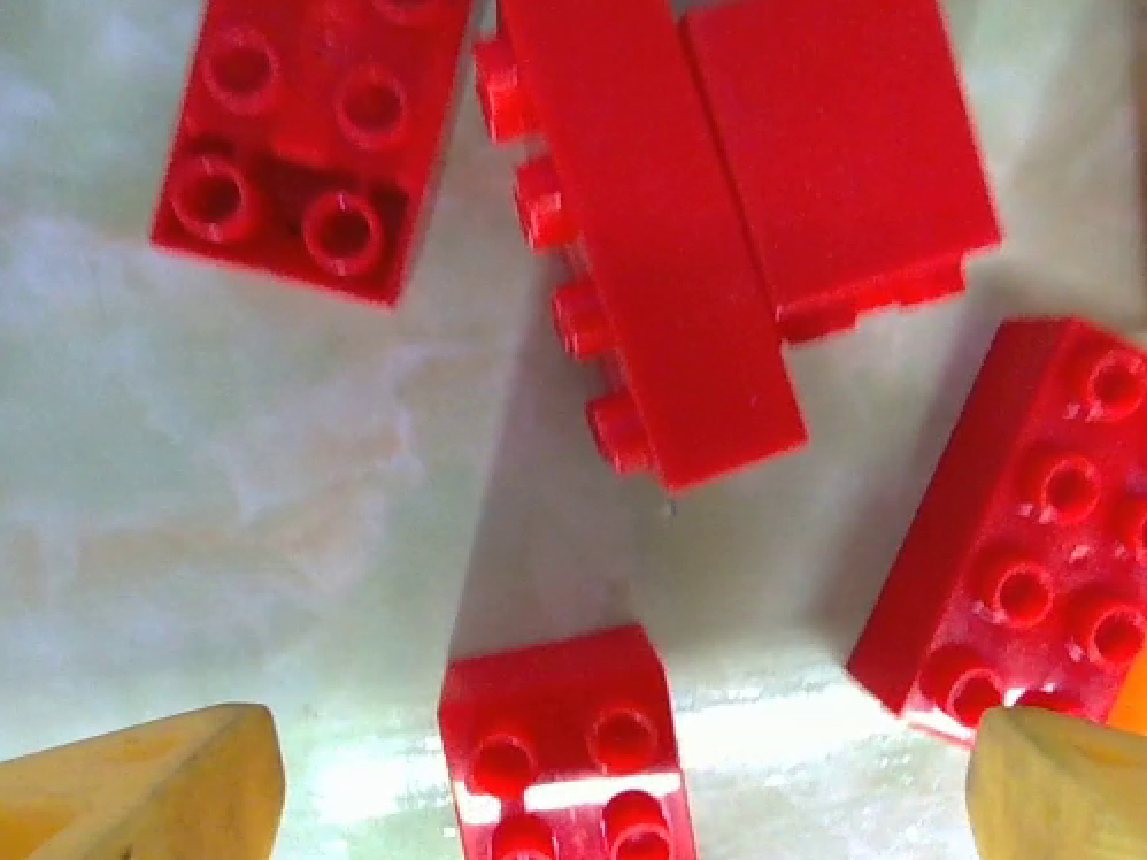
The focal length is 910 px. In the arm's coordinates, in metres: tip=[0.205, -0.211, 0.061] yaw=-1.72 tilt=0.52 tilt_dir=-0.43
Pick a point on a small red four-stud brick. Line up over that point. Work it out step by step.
Small red four-stud brick: pixel (562, 766)
Going straight down, the gripper lands at: (578, 600)
Gap right in the picture ≈ -0.004 m
Gap up in the picture ≈ -0.018 m
Picture right, in the arm's axes = (cos(yaw), sin(yaw)) = (cos(-1.72), sin(-1.72)) = (-0.149, -0.989)
Picture up, in the arm's axes = (-sin(yaw), cos(yaw)) = (0.989, -0.149)
Move = gap right · picture right + gap up · picture up = -0.004 · (-0.149, -0.989) + (-0.018) · (0.989, -0.149) = (-0.017, 0.007) m
Goal = tip + move = (0.205, -0.211) + (-0.017, 0.007) = (0.188, -0.204) m
Length of the move = √((-0.017)² + 0.007²) = 0.018 m
Already lined up (within 0.02 m)? 0.018 < 0.02, so yes
